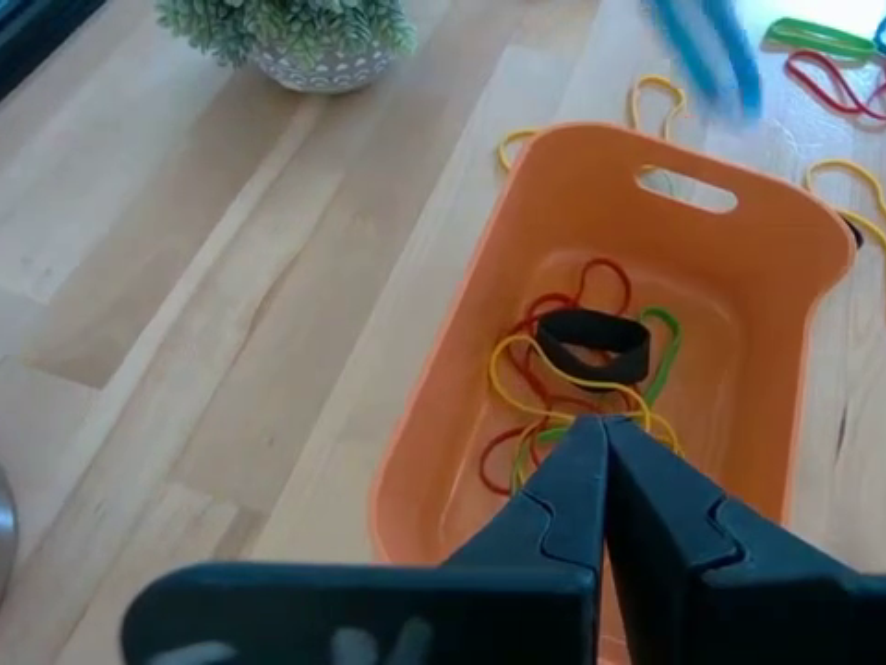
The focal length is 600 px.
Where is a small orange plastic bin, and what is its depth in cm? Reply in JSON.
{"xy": [737, 268], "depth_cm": 29.5}
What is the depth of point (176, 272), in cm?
29.0
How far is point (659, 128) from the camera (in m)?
0.372
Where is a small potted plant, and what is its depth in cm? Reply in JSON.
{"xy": [323, 45], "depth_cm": 28.9}
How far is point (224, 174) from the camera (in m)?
0.319
